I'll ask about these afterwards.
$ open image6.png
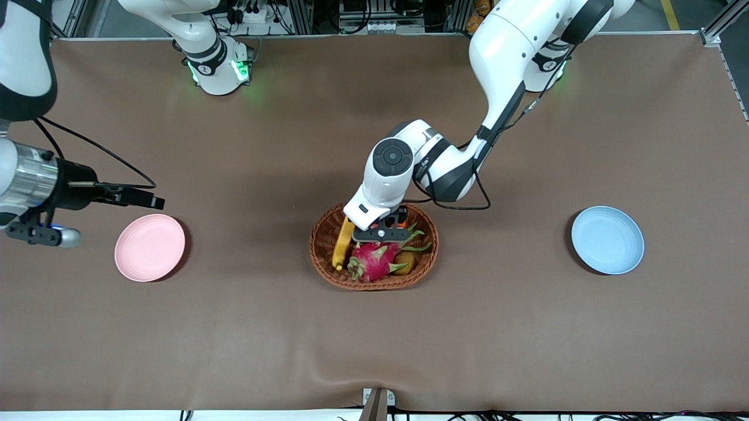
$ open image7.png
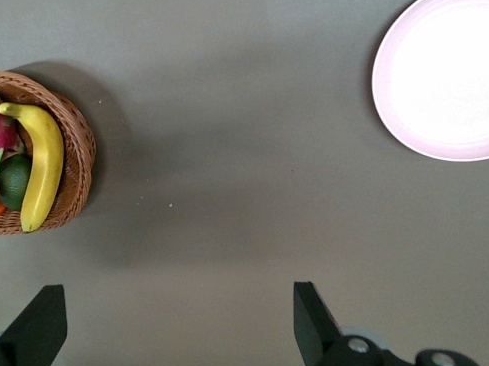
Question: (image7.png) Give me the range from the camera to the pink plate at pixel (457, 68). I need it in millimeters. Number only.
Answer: 421

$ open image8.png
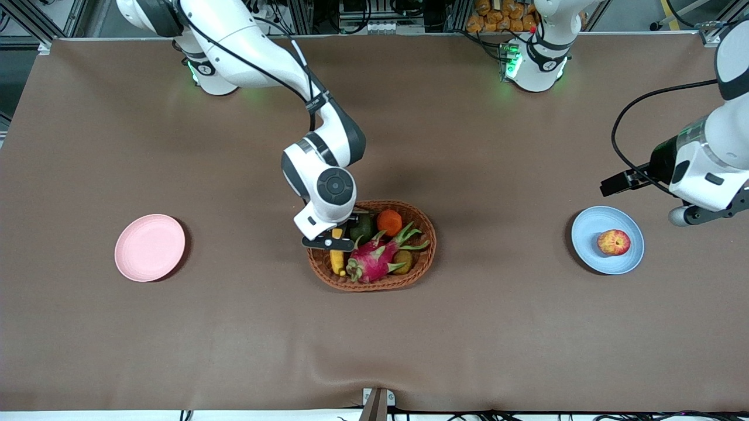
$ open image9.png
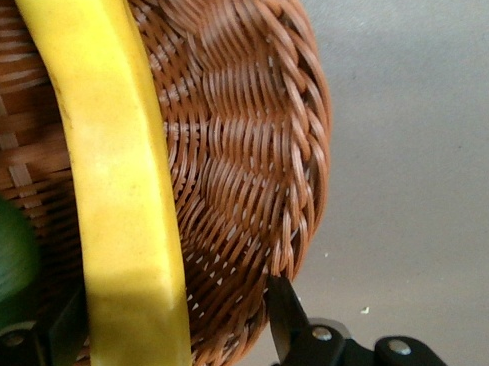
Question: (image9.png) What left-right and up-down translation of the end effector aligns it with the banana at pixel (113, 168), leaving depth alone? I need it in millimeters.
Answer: 20 to the left, then 57 up

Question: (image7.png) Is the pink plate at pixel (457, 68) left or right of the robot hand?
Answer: right

